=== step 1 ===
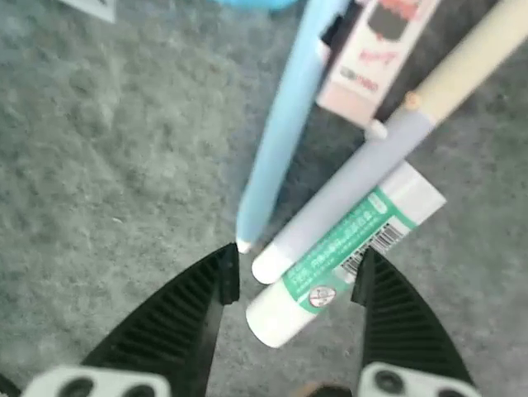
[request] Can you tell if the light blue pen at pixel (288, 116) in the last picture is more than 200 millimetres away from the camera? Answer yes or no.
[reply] no
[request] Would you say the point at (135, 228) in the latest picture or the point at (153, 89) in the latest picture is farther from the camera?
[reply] the point at (135, 228) in the latest picture
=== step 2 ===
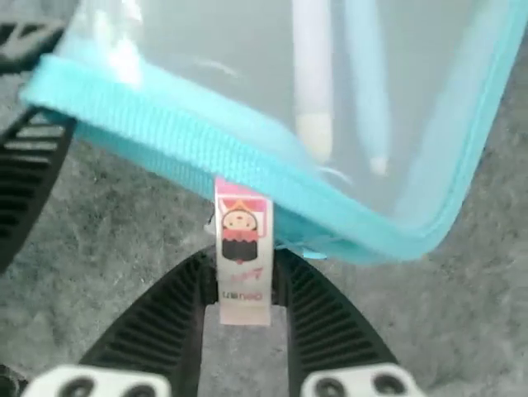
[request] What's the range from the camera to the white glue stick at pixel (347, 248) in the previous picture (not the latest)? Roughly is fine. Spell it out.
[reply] one hundred thirty-eight millimetres
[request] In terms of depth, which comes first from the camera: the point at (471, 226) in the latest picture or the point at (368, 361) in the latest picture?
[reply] the point at (368, 361) in the latest picture
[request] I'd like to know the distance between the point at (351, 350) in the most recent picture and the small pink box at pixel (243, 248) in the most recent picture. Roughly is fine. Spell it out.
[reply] forty-two millimetres
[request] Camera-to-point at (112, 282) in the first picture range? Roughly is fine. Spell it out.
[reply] one hundred fifty-one millimetres
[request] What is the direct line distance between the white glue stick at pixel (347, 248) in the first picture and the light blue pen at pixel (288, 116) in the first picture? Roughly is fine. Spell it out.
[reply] fifty-three millimetres
